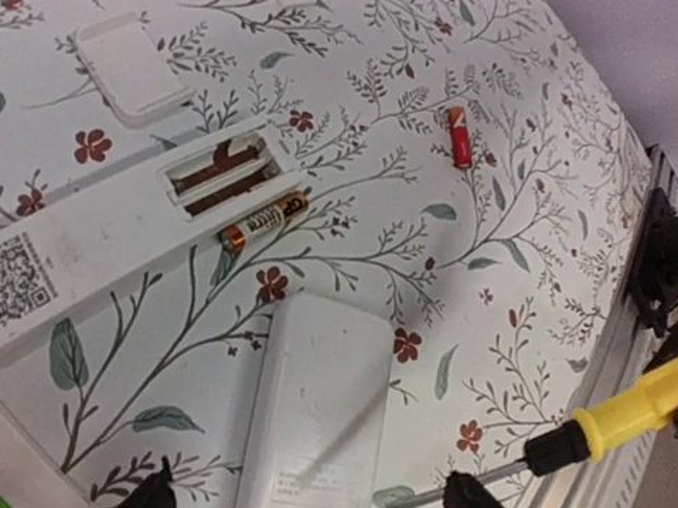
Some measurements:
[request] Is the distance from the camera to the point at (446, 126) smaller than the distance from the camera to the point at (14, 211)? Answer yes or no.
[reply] No.
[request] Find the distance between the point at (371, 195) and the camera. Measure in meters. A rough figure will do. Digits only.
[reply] 0.25
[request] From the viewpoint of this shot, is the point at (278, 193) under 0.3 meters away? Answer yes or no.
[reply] Yes.
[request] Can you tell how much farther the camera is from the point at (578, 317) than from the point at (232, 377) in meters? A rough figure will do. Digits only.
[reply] 0.14
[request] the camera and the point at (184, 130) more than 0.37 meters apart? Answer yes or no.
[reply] No.
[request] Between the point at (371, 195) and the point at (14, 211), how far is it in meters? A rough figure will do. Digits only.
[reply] 0.17
